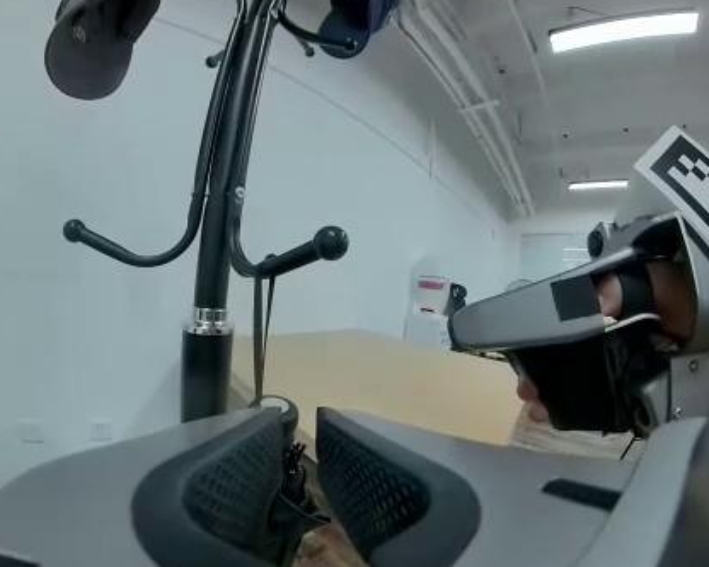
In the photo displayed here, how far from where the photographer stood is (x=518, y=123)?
3605mm

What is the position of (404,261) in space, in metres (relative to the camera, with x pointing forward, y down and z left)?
(2.230, -0.189, -0.433)

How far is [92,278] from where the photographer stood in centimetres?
60.9

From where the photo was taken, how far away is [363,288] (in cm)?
181.5

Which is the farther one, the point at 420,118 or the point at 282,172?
the point at 420,118

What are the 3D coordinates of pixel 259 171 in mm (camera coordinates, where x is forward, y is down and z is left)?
(1142, -559, 447)

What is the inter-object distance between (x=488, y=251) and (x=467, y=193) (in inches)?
56.08

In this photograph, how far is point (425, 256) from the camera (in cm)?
253.0

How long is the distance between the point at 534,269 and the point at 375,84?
504.5 centimetres

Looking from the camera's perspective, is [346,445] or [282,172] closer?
[346,445]

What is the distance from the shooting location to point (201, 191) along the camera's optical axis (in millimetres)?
202

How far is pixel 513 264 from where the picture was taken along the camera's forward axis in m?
5.40

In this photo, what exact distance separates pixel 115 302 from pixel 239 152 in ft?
2.93

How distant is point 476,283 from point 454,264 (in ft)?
3.49

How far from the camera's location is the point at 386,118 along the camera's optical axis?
6.444ft

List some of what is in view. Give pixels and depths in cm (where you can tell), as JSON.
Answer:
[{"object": "black coat stand", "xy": [215, 246], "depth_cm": 20.2}, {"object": "thin dark cord", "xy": [256, 320]}]

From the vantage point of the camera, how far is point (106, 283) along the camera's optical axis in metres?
0.65

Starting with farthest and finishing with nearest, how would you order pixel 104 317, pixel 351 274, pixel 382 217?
pixel 382 217
pixel 351 274
pixel 104 317
